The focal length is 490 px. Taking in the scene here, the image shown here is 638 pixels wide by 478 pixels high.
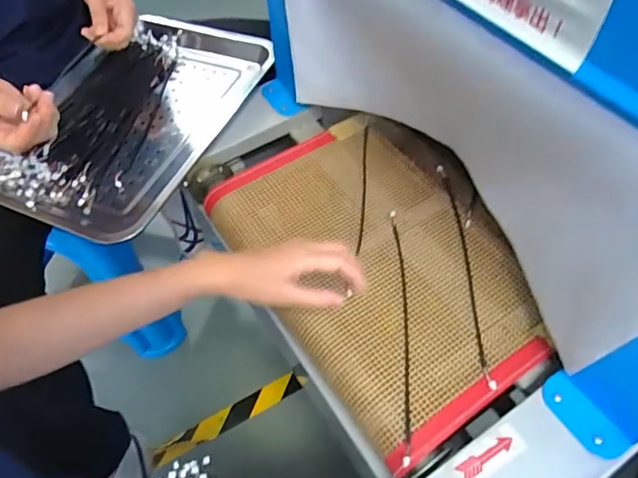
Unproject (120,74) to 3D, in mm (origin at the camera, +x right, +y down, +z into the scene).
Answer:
(-294, -244, 724)

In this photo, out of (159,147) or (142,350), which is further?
(142,350)

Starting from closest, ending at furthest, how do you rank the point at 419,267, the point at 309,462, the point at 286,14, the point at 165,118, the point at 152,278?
the point at 152,278 < the point at 419,267 < the point at 286,14 < the point at 165,118 < the point at 309,462

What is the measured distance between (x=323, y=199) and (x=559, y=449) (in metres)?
0.375

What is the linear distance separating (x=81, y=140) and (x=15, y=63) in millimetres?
182

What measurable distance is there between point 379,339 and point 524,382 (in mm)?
147

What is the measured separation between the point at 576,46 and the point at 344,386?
353 millimetres

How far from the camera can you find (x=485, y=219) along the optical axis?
1.903 feet

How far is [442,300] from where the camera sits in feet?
1.723

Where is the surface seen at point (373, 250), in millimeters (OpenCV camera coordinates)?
(63, 14, 559)

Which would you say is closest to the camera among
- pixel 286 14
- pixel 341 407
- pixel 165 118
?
pixel 341 407

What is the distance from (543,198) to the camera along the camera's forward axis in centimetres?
47.7

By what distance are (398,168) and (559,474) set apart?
38.1 cm

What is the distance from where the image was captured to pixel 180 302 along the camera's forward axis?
0.435 metres

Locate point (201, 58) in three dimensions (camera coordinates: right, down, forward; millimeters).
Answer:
(-182, -279, 755)

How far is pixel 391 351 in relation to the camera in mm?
498

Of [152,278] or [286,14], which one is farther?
[286,14]

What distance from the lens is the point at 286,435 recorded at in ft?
3.289

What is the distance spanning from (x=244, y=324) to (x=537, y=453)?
0.845 metres

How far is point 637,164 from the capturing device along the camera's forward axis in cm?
30.0

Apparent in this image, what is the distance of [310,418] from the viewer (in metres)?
1.011

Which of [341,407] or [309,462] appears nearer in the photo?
[341,407]

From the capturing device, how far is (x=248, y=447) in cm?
99.4
